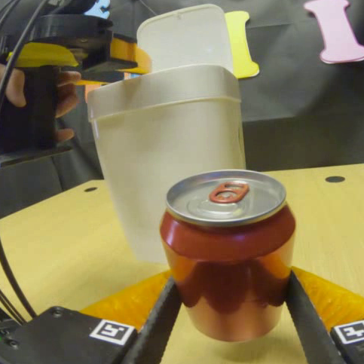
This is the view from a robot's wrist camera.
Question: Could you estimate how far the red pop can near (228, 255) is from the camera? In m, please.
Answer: I'd say 0.089 m.

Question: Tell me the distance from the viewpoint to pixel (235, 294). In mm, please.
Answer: 97 mm, roughly.

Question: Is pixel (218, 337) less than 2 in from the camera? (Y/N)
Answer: N.

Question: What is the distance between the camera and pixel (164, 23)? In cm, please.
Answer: Looks like 39.2 cm.

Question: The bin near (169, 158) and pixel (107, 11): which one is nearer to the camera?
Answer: The bin near (169, 158) sits closer.

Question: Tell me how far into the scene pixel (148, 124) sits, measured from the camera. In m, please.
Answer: Its depth is about 0.282 m.

